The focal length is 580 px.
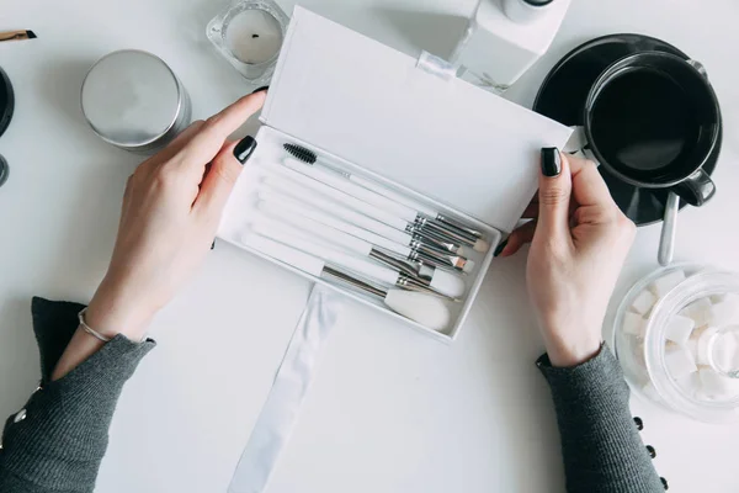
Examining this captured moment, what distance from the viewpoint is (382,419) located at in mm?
540

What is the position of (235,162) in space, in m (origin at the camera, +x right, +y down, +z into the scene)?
(-0.12, -0.07, 0.50)

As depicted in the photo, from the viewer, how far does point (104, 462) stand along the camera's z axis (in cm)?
52

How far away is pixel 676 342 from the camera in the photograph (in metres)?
0.53

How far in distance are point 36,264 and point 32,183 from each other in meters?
0.08

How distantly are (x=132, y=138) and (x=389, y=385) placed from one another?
319mm

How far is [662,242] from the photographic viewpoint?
1.73ft

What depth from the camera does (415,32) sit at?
21.9 inches

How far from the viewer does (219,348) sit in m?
0.54

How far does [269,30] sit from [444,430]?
1.34 feet

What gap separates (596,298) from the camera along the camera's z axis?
518 mm

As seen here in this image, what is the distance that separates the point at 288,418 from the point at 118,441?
0.15 metres

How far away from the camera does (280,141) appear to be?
523 mm

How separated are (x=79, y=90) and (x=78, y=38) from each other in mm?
48

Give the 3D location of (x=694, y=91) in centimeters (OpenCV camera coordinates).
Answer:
(28, -13, 50)

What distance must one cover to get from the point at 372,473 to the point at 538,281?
0.77ft

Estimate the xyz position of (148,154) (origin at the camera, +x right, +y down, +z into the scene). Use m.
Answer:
(-0.21, -0.09, 0.54)

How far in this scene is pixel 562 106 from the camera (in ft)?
1.75
